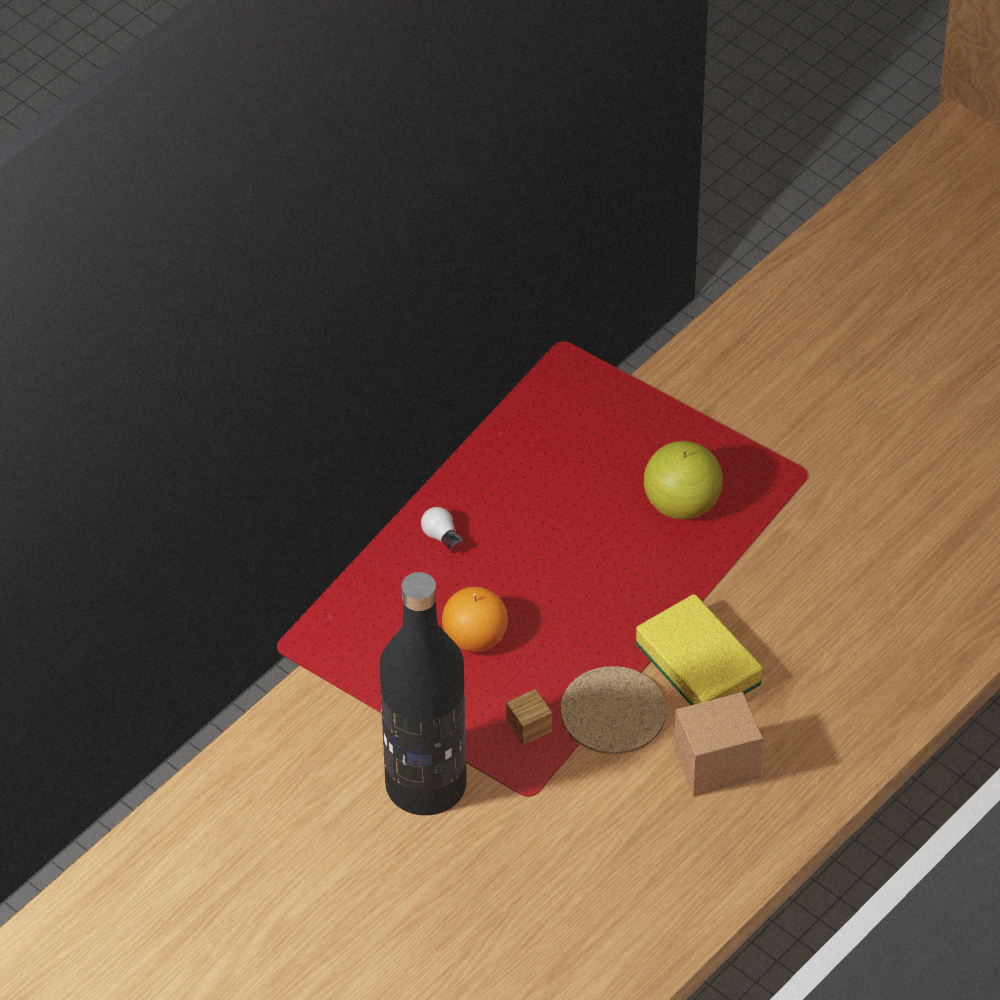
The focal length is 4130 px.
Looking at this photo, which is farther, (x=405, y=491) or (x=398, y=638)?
(x=405, y=491)

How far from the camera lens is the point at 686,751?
3.820 metres

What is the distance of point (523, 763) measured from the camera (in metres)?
3.862

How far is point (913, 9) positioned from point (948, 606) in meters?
1.547

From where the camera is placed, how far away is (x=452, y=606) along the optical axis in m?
3.914

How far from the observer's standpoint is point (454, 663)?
3689mm

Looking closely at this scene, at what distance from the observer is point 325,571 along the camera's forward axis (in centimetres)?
465.7

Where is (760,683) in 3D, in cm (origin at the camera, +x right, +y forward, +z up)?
(24.7, 391.4, -17.4)

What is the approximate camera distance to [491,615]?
390.6cm

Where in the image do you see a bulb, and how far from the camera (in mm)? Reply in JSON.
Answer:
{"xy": [441, 528], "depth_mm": 4006}

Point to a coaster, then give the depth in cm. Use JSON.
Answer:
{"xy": [613, 710], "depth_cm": 389.5}

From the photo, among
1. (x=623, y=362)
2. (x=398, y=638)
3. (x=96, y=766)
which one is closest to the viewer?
(x=398, y=638)

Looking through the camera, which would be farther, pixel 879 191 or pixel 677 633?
pixel 879 191

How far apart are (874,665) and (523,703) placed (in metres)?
0.343

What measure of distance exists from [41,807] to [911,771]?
3.435 ft

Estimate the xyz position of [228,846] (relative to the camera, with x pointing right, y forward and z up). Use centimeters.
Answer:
(-25.0, 380.9, -32.0)

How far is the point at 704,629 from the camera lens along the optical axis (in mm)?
3923

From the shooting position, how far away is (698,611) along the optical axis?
3937mm

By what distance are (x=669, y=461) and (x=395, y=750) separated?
0.440 m
